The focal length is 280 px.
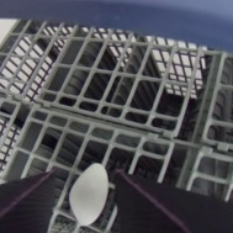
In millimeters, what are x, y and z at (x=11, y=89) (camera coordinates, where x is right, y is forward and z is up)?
(-73, 186, 19)

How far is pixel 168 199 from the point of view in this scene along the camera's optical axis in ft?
0.233

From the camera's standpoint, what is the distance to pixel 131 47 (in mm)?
162

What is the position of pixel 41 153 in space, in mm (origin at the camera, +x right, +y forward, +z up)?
(-42, 155, -21)

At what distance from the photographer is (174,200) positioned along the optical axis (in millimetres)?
71

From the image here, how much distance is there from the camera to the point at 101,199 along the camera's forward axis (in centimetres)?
12.9

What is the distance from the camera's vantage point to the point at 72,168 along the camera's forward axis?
0.144 metres

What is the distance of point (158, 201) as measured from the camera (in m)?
0.070

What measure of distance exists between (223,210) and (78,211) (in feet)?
0.274

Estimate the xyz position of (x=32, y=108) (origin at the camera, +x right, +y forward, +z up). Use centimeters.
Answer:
(-5.0, 16.2, 0.4)

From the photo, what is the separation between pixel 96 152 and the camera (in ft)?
0.484

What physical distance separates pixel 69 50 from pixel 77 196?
3.67 inches

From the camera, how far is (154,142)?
0.433 feet

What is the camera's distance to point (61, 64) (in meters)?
0.172
